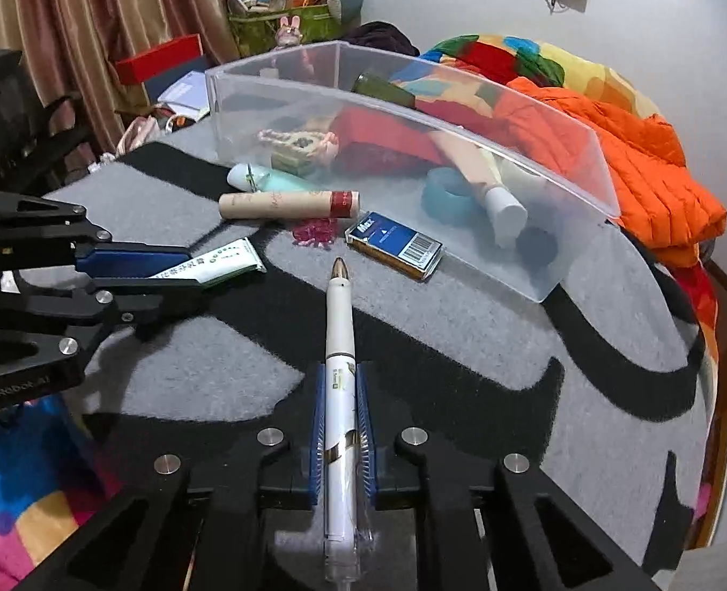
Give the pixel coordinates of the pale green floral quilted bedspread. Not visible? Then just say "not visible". not visible
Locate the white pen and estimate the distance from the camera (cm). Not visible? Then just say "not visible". [341, 397], 11cm
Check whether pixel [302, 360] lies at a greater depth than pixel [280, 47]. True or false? False.
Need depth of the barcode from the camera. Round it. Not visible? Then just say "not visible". 17cm.
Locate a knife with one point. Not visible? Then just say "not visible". not visible
